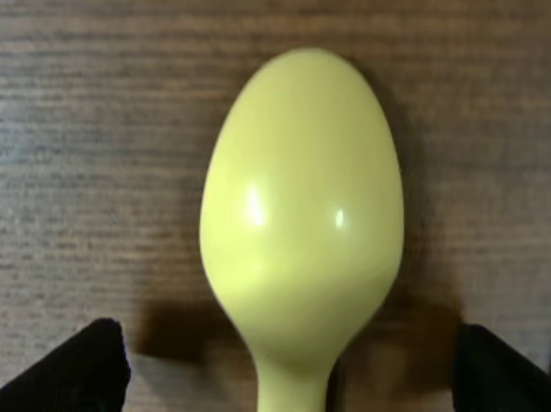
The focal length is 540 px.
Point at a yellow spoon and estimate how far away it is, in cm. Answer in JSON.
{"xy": [301, 204], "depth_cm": 8.3}
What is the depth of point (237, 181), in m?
0.09
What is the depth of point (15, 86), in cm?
9.9
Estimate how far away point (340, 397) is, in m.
0.10
